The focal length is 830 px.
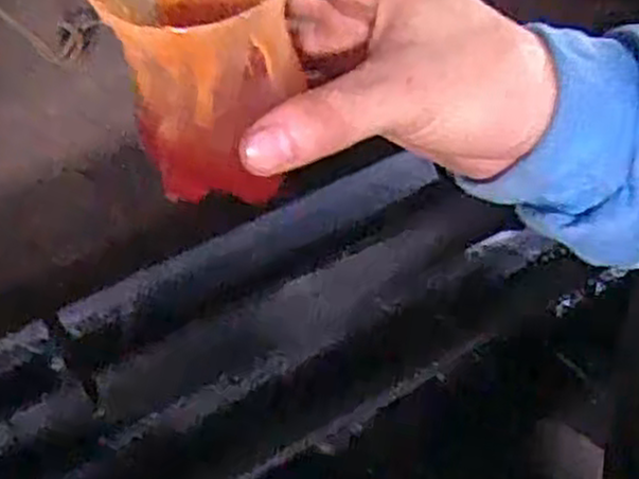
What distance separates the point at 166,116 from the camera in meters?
0.253

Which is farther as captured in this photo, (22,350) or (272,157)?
(22,350)

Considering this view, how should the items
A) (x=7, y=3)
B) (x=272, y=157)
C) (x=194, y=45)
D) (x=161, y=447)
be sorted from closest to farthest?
(x=194, y=45) → (x=272, y=157) → (x=161, y=447) → (x=7, y=3)

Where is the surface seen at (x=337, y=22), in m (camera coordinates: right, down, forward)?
(0.007, -0.081, 0.309)

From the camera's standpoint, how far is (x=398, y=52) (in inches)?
10.39

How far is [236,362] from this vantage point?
512 millimetres

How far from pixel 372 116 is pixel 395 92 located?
0.42 inches

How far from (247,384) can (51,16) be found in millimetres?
883

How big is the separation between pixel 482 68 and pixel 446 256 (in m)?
0.279

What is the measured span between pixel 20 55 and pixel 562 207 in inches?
35.44

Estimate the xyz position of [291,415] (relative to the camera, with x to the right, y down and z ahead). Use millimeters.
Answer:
(-17, 108, 510)

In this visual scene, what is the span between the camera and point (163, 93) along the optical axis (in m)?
0.246

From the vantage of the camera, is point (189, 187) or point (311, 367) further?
point (311, 367)

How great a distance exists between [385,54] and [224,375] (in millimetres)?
290

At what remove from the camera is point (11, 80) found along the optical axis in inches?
41.52

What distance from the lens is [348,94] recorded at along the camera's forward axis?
0.839 ft

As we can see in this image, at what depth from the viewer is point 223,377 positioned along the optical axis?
1.654 feet

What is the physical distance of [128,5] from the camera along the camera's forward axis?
0.829ft

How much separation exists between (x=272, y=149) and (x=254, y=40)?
0.035 metres

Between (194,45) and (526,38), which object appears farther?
(526,38)

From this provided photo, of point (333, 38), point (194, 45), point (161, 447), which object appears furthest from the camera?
point (161, 447)

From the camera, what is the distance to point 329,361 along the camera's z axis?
1.729 ft

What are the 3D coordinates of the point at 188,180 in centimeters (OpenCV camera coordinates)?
(-4.3, -1.9, 27.1)
